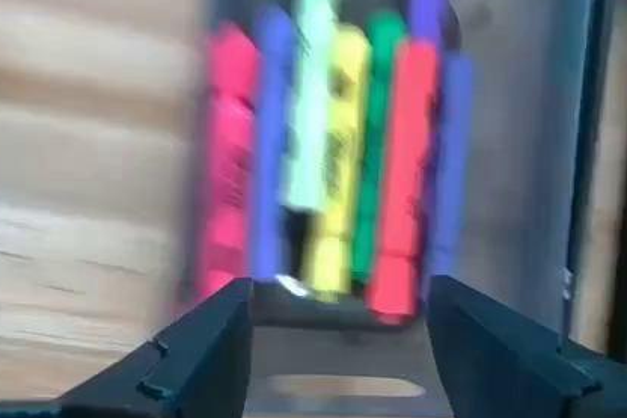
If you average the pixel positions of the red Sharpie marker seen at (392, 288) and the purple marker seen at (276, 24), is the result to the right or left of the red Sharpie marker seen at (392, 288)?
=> Left
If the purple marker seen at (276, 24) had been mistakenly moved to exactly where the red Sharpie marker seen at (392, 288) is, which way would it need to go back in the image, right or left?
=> Left
